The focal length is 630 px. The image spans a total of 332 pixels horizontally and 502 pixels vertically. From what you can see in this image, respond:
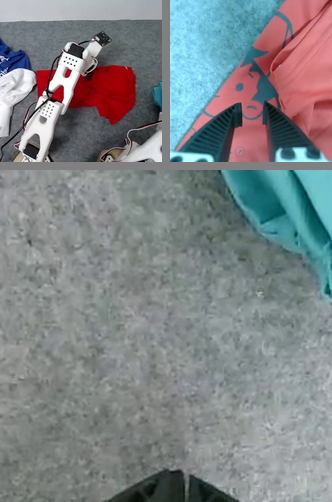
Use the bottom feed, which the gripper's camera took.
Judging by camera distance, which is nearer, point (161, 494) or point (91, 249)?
point (161, 494)

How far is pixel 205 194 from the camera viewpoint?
0.23 metres

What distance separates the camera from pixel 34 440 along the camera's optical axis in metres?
0.24

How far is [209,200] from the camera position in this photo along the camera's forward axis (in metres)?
0.23

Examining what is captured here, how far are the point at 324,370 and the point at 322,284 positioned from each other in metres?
0.06

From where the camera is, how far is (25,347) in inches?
9.31

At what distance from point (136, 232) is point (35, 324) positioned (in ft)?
0.16

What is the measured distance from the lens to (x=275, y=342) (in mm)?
240

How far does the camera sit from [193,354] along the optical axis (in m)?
0.24

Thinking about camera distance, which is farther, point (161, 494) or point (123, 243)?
point (123, 243)

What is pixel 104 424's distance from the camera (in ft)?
0.79

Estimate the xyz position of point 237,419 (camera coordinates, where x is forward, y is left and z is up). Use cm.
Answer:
(24.3, -2.8, -3.3)

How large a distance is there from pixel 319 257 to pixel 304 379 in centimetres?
7.1

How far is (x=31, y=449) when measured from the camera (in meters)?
0.24

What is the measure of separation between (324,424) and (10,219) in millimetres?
140

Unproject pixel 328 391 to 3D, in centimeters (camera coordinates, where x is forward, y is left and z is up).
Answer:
(24.4, -6.4, -2.2)

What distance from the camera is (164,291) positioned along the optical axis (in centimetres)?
23.6

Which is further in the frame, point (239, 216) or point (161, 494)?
point (239, 216)

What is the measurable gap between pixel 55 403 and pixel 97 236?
2.48 inches

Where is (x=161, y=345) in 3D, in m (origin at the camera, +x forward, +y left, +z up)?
(0.239, 0.002, -0.004)

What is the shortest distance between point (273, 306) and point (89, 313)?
6.9 cm
